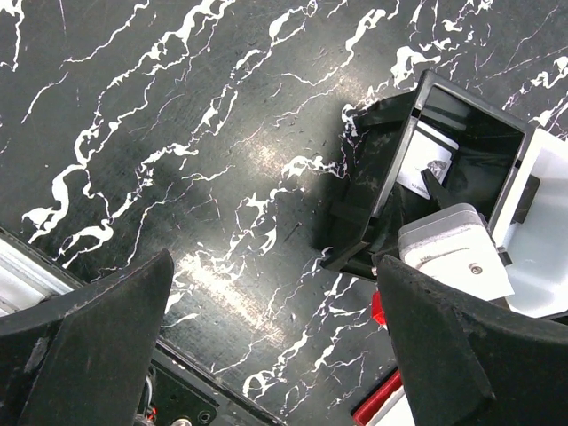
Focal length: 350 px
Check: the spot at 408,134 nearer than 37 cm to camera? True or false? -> true
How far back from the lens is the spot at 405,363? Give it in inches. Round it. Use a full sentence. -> In this image, the depth of the spot at 405,363 is roughly 5 in.
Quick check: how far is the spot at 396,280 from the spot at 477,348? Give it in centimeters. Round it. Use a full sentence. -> The direct distance between the spot at 396,280 and the spot at 477,348 works out to 5 cm.
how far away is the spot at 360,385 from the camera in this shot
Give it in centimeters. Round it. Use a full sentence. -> The spot at 360,385 appears at a camera distance of 39 cm.
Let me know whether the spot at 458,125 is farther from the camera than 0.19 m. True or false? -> true
